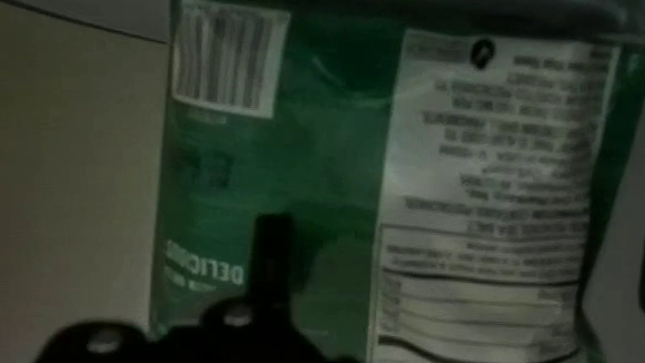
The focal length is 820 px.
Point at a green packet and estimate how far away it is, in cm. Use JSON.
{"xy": [430, 134], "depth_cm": 15.4}
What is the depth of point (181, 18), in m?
0.172
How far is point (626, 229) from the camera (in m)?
0.384
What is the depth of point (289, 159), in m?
0.161
